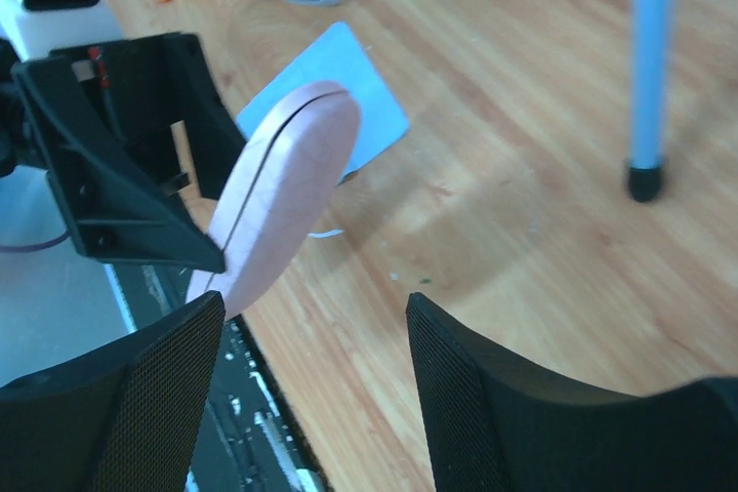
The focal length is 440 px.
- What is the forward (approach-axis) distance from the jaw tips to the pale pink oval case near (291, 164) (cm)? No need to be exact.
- 6 centimeters
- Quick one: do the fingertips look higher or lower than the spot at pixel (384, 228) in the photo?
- Lower
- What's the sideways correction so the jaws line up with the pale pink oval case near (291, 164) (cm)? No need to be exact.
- Left: 1 centimeter
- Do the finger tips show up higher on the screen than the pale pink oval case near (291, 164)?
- No
